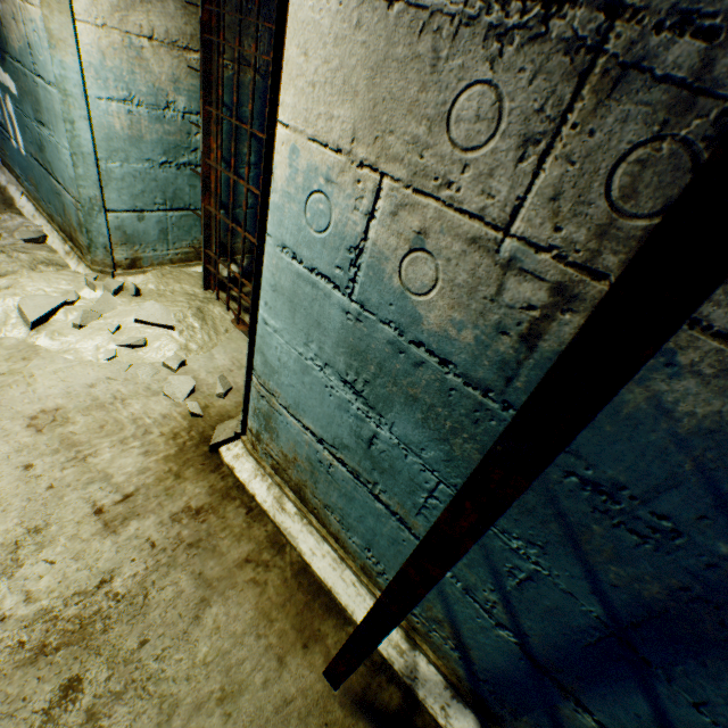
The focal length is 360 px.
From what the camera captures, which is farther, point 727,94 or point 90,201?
point 90,201

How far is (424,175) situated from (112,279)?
269 centimetres

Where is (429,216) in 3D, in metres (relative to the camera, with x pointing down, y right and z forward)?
(-0.33, 0.15, 0.83)

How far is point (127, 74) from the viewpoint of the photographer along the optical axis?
2.14 m

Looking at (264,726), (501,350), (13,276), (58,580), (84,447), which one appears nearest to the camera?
(501,350)

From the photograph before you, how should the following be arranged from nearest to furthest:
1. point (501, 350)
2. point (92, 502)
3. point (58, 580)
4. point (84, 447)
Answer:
point (501, 350), point (58, 580), point (92, 502), point (84, 447)

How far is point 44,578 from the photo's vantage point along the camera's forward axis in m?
1.39

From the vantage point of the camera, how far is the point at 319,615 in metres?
1.52

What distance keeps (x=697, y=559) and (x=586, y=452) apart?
0.26 metres

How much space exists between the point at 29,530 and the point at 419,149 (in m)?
2.01

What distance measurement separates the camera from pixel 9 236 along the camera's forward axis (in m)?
2.98

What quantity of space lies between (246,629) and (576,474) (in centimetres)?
137

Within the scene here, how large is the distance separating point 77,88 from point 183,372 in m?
1.69

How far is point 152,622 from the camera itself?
4.49 feet

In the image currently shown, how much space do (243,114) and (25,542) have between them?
2920mm

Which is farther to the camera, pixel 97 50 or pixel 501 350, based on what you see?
pixel 97 50

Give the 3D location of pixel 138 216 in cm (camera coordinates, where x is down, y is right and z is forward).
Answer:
(-106, -162, 261)

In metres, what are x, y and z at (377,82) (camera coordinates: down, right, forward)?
(-0.62, 0.03, 0.81)

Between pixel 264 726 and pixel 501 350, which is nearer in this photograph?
pixel 501 350

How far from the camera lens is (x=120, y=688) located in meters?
1.22

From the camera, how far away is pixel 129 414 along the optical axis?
2.02 m

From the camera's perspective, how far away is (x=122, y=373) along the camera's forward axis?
2229 millimetres

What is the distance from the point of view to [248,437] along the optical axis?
6.18 ft
